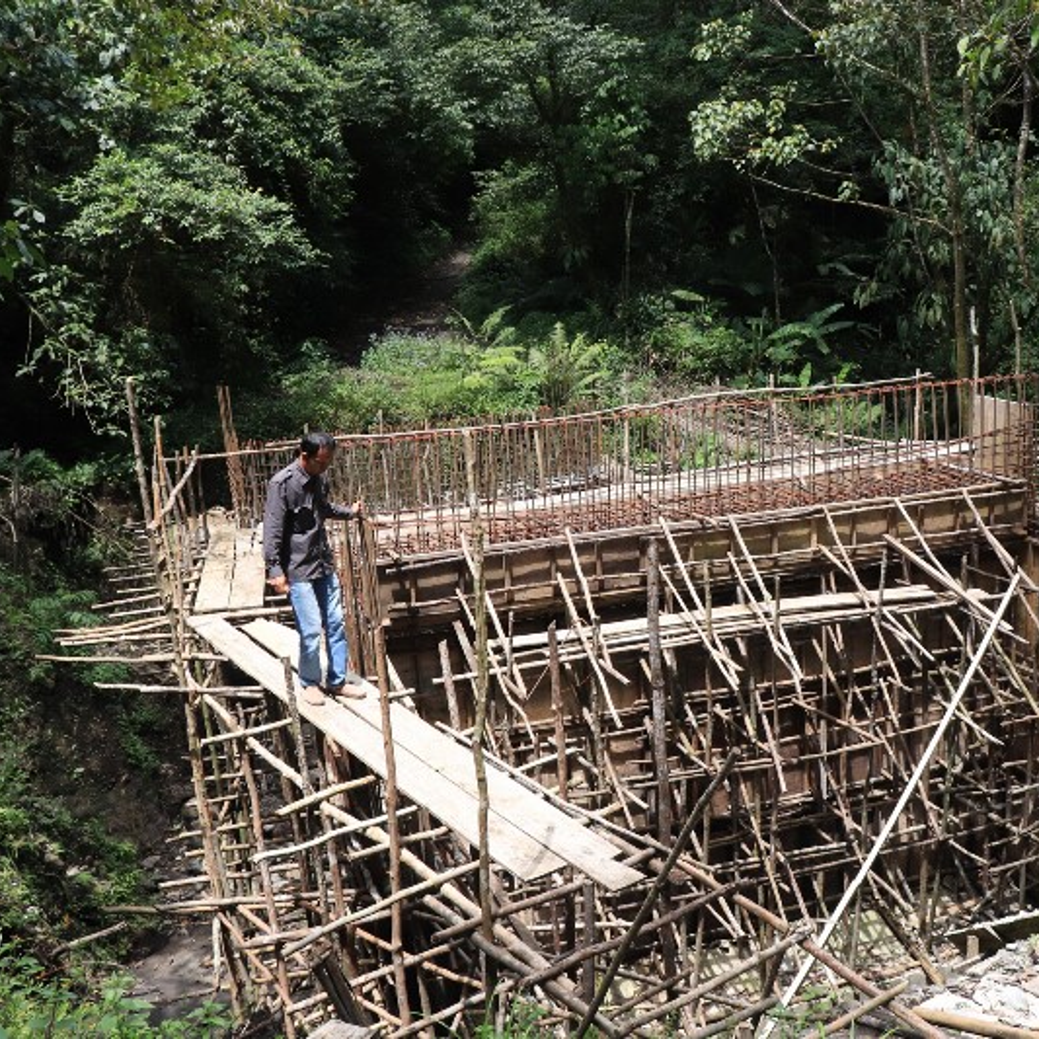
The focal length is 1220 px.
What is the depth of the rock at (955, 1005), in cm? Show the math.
Endpoints: (919, 1004), (984, 1012)
True size ≈ 37.1 cm
Size in the image = √((984 - 919)² + (1012 - 1004)²) = 65 px
Distance from the camera = focal length · true size / size in the image = 1220 · 37.1 / 65 = 696.3 cm
